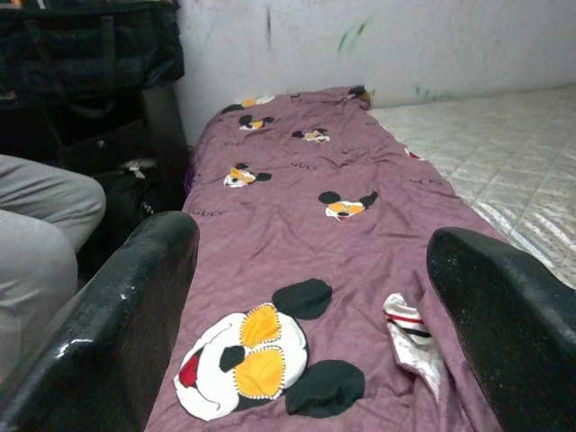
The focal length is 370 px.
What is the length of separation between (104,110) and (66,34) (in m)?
0.200

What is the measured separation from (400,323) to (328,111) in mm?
1017

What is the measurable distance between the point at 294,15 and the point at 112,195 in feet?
2.879

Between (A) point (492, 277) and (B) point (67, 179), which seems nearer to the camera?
(A) point (492, 277)

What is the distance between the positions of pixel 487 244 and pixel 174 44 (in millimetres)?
1197

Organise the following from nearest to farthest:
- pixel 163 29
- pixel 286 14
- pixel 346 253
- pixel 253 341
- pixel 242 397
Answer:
pixel 242 397
pixel 253 341
pixel 346 253
pixel 163 29
pixel 286 14

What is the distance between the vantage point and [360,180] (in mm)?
894

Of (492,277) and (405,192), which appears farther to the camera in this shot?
(405,192)

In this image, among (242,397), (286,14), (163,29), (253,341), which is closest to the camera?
(242,397)

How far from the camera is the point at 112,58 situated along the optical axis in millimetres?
973

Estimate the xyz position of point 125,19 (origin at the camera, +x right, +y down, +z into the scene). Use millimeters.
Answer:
(-431, -512, 954)

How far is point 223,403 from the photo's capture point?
16.58 inches

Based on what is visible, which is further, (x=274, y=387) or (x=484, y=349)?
(x=274, y=387)

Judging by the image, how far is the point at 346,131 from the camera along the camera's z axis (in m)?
1.193

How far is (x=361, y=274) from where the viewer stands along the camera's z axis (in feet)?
1.945

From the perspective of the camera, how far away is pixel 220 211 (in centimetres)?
84.0

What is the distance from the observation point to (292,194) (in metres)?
0.873

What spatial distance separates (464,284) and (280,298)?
500 millimetres

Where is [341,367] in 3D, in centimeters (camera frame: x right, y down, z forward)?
(6.1, 18.3, 44.3)

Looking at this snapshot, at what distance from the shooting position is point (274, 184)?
3.048 ft

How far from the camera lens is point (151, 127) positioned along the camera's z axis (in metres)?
1.098

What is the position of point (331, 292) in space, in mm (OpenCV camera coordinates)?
(62, 118, 563)

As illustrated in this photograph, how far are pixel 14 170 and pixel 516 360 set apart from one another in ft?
3.322
